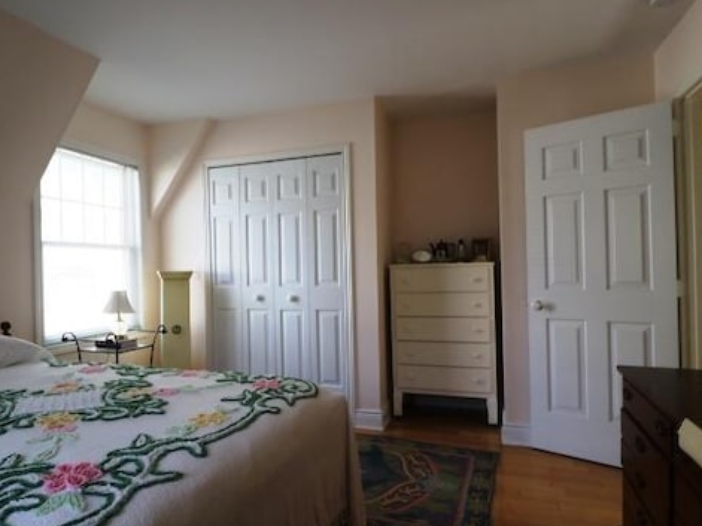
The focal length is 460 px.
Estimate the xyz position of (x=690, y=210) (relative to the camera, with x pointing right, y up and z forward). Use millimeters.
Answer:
(1792, 276, 2600)

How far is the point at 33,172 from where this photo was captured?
2.74 metres

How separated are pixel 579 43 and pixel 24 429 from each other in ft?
10.7

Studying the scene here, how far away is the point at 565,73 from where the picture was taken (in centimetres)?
309

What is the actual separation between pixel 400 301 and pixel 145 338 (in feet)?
7.10

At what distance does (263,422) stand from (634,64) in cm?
305

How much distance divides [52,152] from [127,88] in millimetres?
681

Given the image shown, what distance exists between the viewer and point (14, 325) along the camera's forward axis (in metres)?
2.71

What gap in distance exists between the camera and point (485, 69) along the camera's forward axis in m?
3.07

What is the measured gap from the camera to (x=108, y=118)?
137 inches

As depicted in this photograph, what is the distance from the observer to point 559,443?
2.96 m

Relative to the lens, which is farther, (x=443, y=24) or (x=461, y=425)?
(x=461, y=425)

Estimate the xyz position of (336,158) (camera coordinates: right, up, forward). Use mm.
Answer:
(-125, 806, 3561)

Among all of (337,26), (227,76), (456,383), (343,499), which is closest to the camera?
(343,499)

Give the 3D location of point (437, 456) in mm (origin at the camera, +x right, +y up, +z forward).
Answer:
(521, -1189, 2859)

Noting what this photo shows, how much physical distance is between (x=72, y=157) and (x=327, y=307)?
2.20m

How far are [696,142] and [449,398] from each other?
8.05ft

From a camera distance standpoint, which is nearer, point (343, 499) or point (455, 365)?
point (343, 499)

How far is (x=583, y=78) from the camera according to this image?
306 cm

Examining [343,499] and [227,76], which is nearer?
[343,499]

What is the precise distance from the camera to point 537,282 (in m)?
3.01

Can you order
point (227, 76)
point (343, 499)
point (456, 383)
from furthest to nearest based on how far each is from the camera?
1. point (456, 383)
2. point (227, 76)
3. point (343, 499)

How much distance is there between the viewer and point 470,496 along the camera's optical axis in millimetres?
2370
